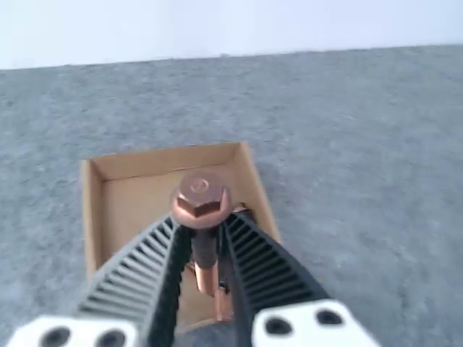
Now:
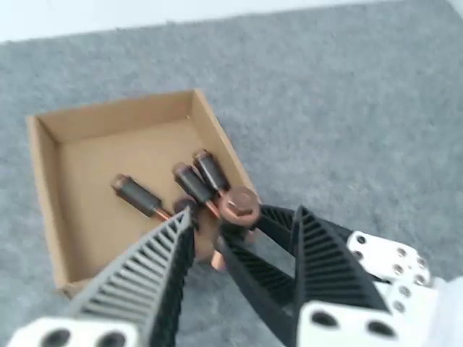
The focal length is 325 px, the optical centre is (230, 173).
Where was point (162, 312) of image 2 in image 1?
on the gripper
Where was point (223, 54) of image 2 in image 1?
[270, 95]
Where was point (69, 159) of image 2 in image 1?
[115, 197]
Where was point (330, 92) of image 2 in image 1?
[374, 146]
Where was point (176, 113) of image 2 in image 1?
[219, 159]
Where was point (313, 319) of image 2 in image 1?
on the gripper
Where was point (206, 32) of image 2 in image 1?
[256, 69]
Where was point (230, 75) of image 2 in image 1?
[274, 119]
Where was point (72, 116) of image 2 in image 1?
[123, 160]
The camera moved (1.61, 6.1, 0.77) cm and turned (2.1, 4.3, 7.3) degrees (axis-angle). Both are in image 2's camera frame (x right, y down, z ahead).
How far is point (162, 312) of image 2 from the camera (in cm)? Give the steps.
Match in image 1: it moves with the camera, so can't triangulate
Estimated depth ≈ 8.2 cm
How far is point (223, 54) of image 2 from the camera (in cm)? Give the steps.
Match in image 1: (270, 95)
Lens distortion: small
Without the rotation = (270, 95) rotated by (-2.1, -4.3, -7.3) degrees = (236, 105)
Disparity in y = 105 - 54 = 51 px
Pixels from centre = 105 - 173 = -68 px
Depth = (focal length · move down - pixels from centre · move ahead) / disparity = (325 · 6.1 - (-68) · 0.77) / 51 = (1982.5 - (-52.36)) / 51 = 2034.86 / 51 = 39.9 cm
